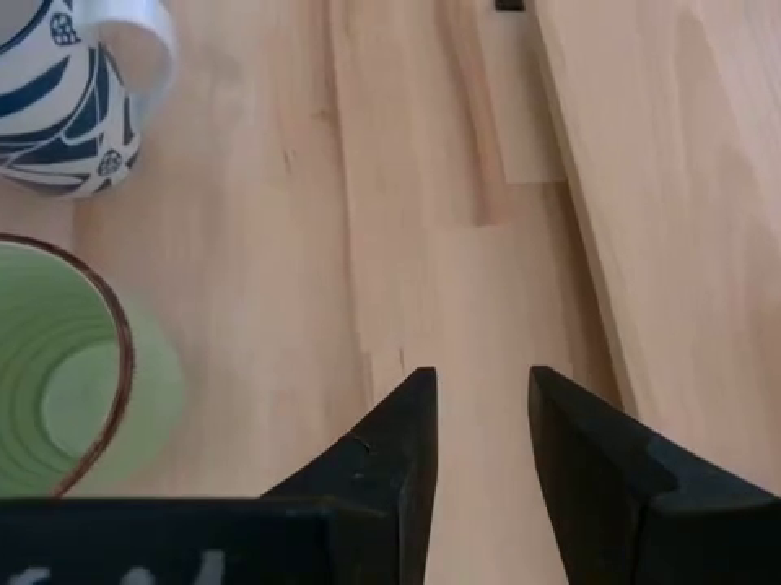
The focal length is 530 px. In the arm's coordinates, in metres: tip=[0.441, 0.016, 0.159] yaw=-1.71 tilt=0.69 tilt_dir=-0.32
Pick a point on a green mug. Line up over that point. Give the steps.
Green mug: at (54, 389)
Spot straight below the gripper: (411, 434)
Error right in the image ≈ -0.165 m
Error up in the image ≈ 0.016 m
Image right, in the arm's axes = (cos(yaw), sin(yaw)) = (cos(-1.71), sin(-1.71)) = (-0.139, -0.990)
Image up, in the arm's axes = (-sin(yaw), cos(yaw)) = (0.990, -0.139)
Move = error right × image right + error up × image up = -0.165 × (-0.139, -0.990) + 0.016 × (0.990, -0.139) = (0.039, 0.161) m
Goal = tip + move = (0.441, 0.016) + (0.039, 0.161) = (0.480, 0.177) m
Distance to move = √(0.039² + 0.161²) = 0.166 m
Lined up to begin with (within 0.02 m)? 0.166 ≥ 0.02, so no
